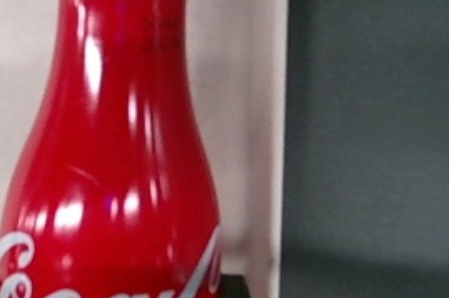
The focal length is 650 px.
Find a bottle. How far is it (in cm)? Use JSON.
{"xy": [110, 237], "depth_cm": 12.0}
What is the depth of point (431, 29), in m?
0.172
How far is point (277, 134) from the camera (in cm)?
17.8
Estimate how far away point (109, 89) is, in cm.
12.4
